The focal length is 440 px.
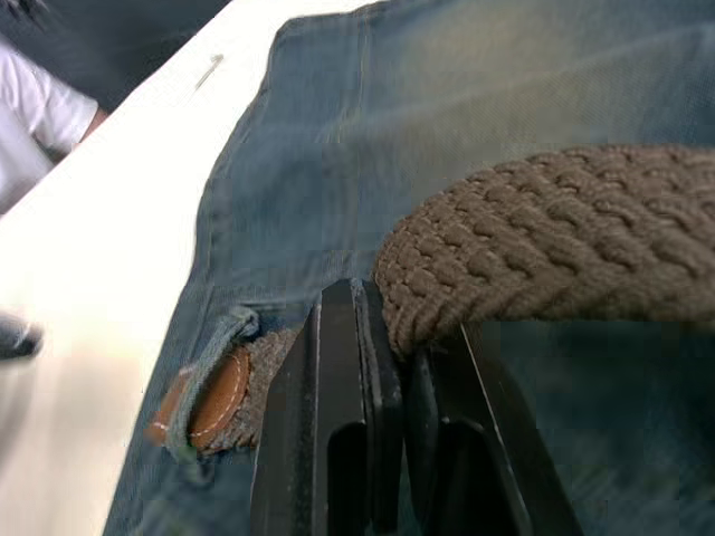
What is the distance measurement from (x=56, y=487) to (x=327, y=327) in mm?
184

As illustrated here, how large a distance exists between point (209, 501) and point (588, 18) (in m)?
0.260

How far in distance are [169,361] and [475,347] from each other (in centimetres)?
15.9

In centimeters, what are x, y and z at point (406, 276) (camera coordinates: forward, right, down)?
(7.0, 0.9, 0.2)

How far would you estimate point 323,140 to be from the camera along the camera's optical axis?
0.224 m

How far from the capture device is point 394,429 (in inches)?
2.38

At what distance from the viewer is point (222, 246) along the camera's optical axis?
218 mm

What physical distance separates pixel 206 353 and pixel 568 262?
5.10 inches

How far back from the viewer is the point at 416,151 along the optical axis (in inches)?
7.46

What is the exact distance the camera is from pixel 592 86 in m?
0.174

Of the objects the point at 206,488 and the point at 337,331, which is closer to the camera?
the point at 337,331

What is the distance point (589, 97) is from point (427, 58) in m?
0.097

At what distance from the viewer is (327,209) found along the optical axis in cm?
19.4

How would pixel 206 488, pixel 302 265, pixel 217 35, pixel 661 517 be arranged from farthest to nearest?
pixel 217 35, pixel 302 265, pixel 206 488, pixel 661 517

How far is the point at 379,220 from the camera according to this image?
0.584 ft

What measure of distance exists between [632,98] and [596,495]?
0.143 m

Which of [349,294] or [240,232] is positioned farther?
[240,232]

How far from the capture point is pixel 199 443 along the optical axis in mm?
139

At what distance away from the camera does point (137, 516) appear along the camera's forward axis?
14.2 cm

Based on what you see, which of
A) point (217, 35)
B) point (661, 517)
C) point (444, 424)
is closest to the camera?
point (444, 424)

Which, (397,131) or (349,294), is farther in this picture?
(397,131)

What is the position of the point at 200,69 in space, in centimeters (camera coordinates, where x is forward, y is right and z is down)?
(48.4, -16.7, -21.8)

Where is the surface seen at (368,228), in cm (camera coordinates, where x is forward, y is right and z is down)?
(17.8, 0.7, -1.5)
